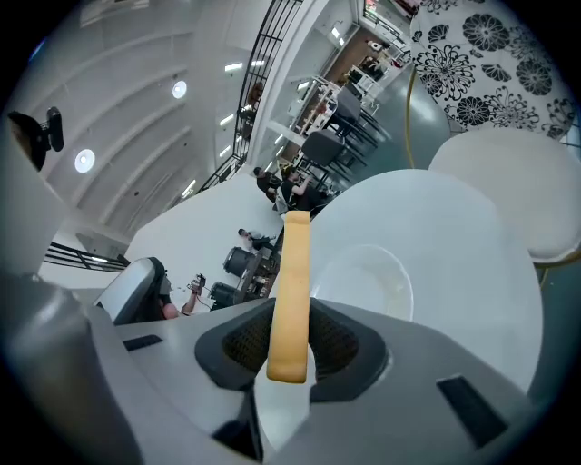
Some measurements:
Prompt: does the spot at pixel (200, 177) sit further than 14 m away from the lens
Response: No.

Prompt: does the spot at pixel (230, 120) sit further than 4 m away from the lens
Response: Yes.

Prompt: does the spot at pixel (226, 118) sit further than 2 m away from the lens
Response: Yes.

